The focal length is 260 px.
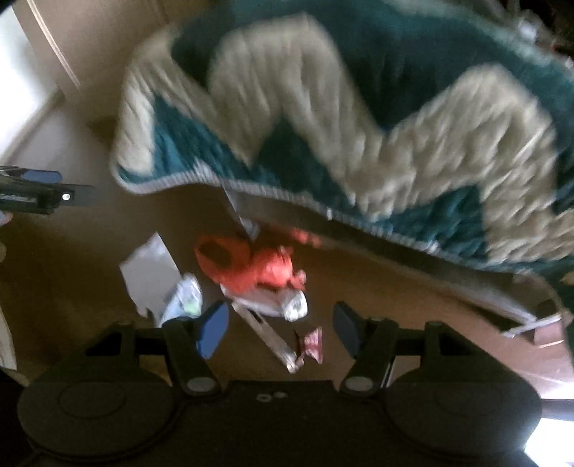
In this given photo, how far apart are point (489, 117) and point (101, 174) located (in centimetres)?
90.4

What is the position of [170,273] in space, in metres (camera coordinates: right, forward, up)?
(-0.220, 0.499, -0.059)

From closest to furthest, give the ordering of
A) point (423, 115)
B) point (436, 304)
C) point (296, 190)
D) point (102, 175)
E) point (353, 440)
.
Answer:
point (353, 440) → point (423, 115) → point (296, 190) → point (436, 304) → point (102, 175)

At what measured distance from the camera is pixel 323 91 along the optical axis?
0.151 m

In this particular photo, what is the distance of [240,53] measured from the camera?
150mm

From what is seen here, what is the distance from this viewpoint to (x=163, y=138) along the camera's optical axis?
10.48 inches

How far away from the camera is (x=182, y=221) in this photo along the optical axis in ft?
1.807

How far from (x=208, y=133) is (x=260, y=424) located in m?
0.269

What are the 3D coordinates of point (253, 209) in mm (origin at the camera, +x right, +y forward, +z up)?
(-43, 413, 54)

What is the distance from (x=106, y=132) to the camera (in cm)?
78.4

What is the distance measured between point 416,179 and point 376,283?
289 mm

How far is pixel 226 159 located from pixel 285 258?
217 mm

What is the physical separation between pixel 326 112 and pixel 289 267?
1.039 ft

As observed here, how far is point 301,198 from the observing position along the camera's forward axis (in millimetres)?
289

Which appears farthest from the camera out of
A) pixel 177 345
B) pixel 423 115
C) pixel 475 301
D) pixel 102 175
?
pixel 102 175

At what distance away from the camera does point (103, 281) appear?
517 mm

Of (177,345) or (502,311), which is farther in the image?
(502,311)

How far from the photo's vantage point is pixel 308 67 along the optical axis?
14.2 centimetres

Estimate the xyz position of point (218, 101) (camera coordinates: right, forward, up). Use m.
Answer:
(-0.053, 0.197, 0.119)

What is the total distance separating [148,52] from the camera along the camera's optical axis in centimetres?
18.0

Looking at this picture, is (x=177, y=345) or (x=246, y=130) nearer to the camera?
(x=177, y=345)

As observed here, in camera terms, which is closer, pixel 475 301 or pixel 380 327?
pixel 380 327

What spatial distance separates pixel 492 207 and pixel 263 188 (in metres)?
0.245
